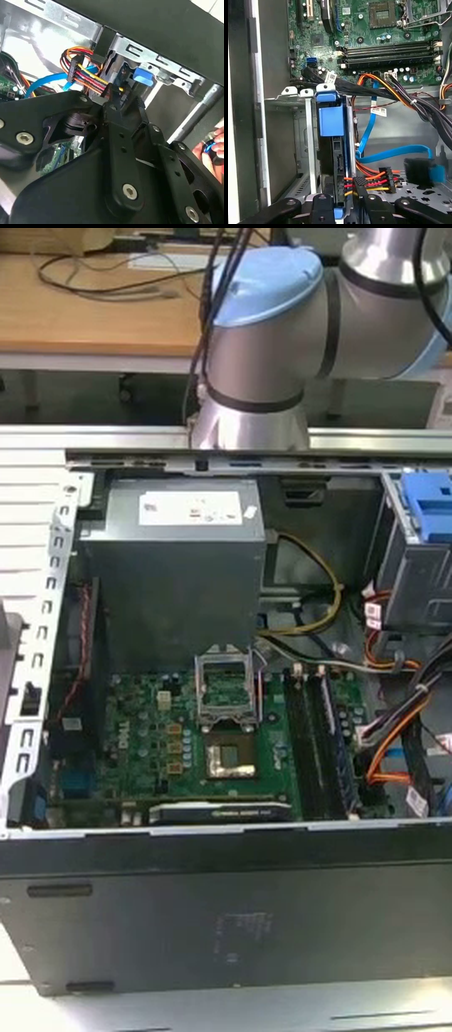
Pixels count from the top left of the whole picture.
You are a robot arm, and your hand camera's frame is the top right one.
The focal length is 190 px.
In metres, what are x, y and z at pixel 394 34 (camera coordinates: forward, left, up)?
(0.305, -0.087, 0.126)

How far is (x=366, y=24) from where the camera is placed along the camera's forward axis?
0.308 m

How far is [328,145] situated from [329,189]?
44 mm

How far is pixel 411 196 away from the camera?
0.787 ft

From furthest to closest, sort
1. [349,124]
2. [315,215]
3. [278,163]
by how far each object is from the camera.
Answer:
[278,163]
[349,124]
[315,215]

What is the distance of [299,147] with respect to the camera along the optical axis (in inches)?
12.74

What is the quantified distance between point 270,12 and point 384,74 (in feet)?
0.592

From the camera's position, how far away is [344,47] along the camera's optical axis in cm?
29.8

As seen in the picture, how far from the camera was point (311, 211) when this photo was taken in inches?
3.76

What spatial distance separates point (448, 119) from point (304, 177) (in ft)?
0.737

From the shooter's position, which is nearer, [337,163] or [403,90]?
[337,163]

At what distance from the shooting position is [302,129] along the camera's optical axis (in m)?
0.324

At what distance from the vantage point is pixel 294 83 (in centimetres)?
27.9

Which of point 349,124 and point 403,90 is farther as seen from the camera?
point 403,90

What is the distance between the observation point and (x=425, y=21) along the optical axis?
0.295m

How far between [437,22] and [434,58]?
60mm

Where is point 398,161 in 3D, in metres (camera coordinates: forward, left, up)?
(0.321, -0.100, -0.085)

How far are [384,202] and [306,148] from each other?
0.750 feet

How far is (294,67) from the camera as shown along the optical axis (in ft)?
1.003

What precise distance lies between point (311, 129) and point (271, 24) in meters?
0.160

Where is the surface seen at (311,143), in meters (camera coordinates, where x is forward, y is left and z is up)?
(0.172, 0.027, -0.030)

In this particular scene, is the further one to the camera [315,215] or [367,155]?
[367,155]

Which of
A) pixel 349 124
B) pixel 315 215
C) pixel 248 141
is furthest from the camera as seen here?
pixel 349 124
